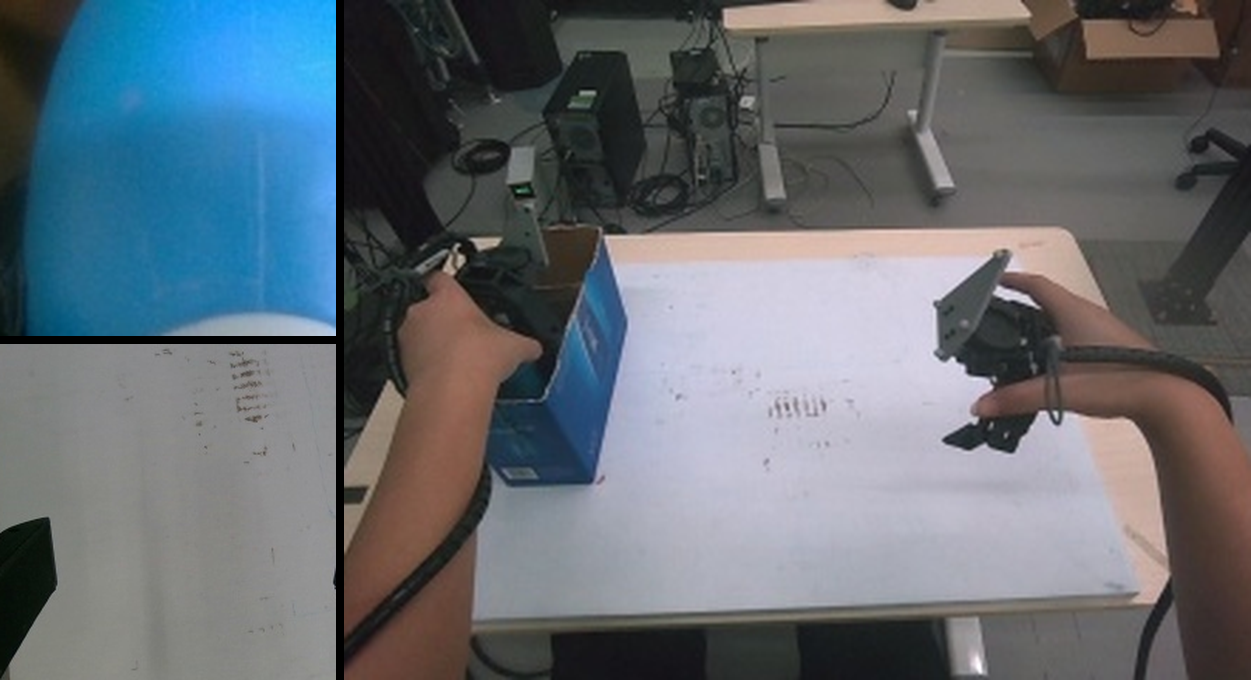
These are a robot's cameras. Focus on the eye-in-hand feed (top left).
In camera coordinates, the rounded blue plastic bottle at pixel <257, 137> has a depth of seventy-one millimetres.
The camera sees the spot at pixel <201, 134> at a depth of seventy-two millimetres.
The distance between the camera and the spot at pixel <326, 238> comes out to sixty-nine millimetres.
